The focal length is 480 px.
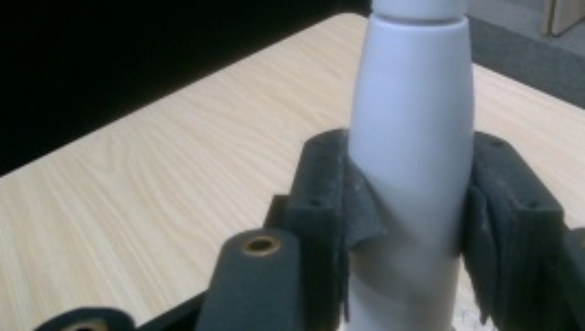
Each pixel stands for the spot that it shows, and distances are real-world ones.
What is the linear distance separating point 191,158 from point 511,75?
149.7 cm

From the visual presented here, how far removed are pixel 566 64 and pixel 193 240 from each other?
1529 millimetres

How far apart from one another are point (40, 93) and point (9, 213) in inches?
9.60

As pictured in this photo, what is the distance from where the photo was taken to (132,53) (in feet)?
2.279

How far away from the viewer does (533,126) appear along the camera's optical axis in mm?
401

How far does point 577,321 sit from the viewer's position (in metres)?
0.059

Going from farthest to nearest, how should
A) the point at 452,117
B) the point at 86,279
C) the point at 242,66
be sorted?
the point at 242,66
the point at 86,279
the point at 452,117

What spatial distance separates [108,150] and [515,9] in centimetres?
174.8

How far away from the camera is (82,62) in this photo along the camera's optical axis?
66.5 cm

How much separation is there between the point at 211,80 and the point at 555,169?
38.7 cm

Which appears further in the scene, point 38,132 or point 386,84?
point 38,132

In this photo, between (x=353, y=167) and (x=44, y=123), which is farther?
(x=44, y=123)

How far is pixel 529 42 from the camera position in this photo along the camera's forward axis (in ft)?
5.216

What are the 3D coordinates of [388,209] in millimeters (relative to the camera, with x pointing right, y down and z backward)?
(18, 8, -88)

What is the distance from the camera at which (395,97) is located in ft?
0.266

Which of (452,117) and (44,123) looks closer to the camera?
(452,117)

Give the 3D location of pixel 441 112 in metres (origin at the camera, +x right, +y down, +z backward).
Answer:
(0.026, -0.009, -0.080)

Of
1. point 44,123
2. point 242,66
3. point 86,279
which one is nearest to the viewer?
point 86,279

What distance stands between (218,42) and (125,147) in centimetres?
30.4

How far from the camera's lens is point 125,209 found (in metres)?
0.440

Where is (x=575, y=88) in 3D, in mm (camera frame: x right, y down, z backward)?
(937, -253, -1456)

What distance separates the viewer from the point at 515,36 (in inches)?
64.21

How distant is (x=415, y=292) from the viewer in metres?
0.094
